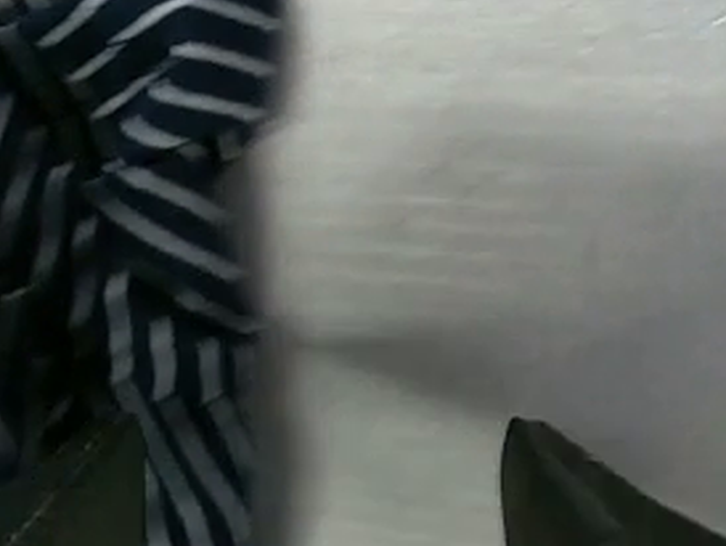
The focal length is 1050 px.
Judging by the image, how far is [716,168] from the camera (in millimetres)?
126

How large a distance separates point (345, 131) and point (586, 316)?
4.1 cm

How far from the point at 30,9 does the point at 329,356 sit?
0.221 ft

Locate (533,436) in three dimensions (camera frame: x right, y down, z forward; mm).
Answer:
(22, 21, 133)

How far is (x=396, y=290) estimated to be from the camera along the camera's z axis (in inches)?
5.93

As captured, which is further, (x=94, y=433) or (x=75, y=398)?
(x=75, y=398)

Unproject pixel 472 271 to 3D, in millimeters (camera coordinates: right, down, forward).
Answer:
(15, 0, 144)

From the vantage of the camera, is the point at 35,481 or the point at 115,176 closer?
the point at 35,481

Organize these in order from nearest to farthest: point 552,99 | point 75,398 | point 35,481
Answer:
1. point 35,481
2. point 552,99
3. point 75,398

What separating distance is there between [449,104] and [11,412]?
0.245ft

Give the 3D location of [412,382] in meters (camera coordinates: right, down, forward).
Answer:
(0.007, 0.016, 0.155)

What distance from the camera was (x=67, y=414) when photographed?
0.506ft

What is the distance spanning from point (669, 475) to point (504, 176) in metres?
0.05

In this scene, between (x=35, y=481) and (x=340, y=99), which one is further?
(x=340, y=99)

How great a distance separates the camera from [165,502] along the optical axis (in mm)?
159

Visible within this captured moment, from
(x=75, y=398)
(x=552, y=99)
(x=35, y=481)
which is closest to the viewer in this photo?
(x=35, y=481)

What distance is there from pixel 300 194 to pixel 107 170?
0.091 ft

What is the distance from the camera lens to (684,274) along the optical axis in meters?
0.13

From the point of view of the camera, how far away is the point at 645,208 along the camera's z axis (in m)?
0.13

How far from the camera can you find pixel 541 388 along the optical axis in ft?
0.48

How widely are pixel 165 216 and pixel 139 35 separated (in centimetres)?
2.5

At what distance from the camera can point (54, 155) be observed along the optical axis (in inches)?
5.78

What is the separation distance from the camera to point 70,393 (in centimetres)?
15.4
